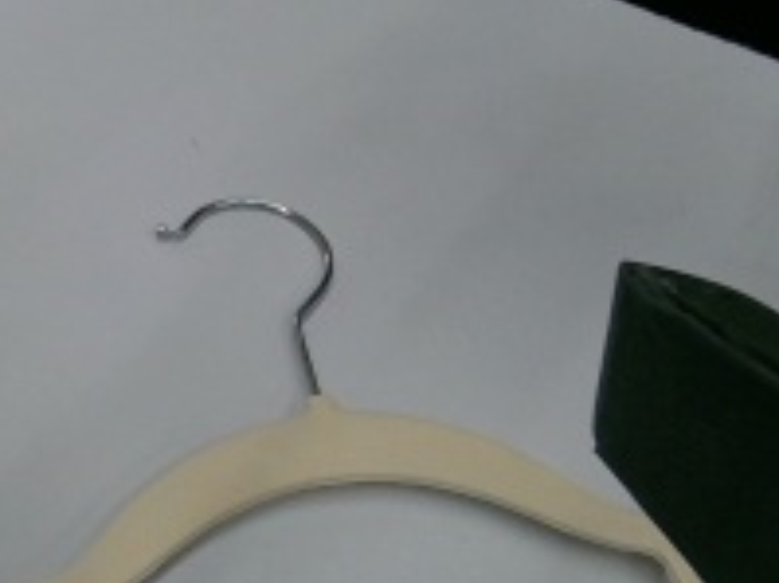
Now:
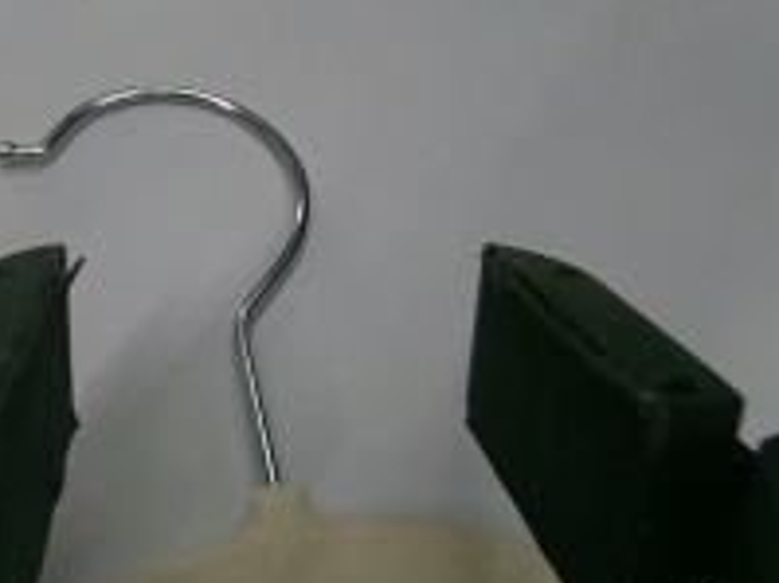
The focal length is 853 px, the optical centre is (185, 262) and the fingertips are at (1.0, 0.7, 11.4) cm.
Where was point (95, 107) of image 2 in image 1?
[214, 206]
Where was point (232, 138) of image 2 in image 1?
[287, 227]
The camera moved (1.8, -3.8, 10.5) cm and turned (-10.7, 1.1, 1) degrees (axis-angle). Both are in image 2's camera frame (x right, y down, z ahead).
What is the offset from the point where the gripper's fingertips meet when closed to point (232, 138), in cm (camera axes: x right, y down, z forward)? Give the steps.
Same point in image 1: (287, 227)
Lens distortion: small
Corrected for the turn = (287, 227) rotated by (10.7, -1.1, -1) degrees = (271, 63)
Disparity in y = 63 - 138 = -75 px
Pixels from centre = 63 - 262 = -199 px
Depth = (focal length × move down - pixels from centre × move ahead) / disparity = (853 × (-3.8) - (-199) × 10.5) / (-75) = (-3241.4 - (-2089.5)) / (-75) = -1151.9 / (-75) = 15.4 cm
Right of the camera = (x - centre x) × depth / focal length = (232 - 185) × 15.4 / 853 = 0.8 cm
Down from the camera = (y - centre y) × depth / focal length = (138 - 262) × 15.4 / 853 = -2.2 cm
From the fingertips = (right, down, depth) - fingertips = (0.8, -2.2, 15.4) - (1.0, 0.7, 11.4) = (-0.2, -2.9, 4.0) cm
If I closed now, would that point be between the fingertips? no
